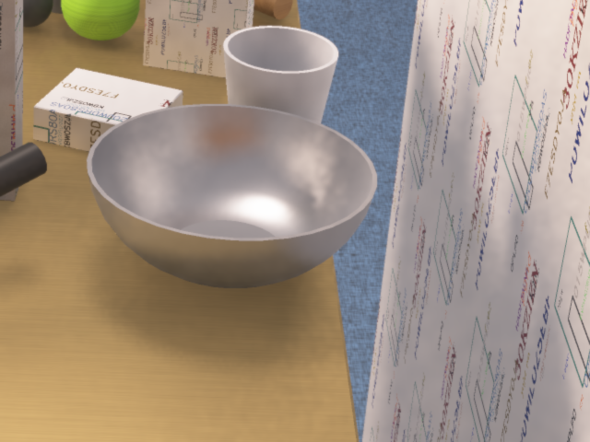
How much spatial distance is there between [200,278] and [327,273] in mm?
101

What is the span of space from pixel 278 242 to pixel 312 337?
67 millimetres

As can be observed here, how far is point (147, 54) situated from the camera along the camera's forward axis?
52.99 inches

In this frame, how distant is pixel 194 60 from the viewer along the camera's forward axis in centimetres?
134.1

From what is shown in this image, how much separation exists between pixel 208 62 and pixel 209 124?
0.19 meters

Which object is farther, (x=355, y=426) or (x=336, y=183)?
(x=336, y=183)

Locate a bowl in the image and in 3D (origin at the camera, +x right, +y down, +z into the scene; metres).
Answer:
(230, 191), at (-0.044, -0.020, 1.153)

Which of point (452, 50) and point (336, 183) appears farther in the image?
point (452, 50)

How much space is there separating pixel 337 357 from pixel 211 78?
39.2 cm

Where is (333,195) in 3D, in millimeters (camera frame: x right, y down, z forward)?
(25, -17, 1125)

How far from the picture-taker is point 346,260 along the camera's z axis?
258.1 centimetres

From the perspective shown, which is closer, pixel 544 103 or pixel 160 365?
pixel 160 365

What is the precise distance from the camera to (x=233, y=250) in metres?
1.00

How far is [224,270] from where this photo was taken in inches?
40.02

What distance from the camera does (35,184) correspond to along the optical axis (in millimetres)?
1168

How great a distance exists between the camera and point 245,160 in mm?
1159

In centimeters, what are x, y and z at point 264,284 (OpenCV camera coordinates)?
(-1.9, 3.9, 104.5)

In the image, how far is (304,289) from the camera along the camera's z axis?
1077 mm
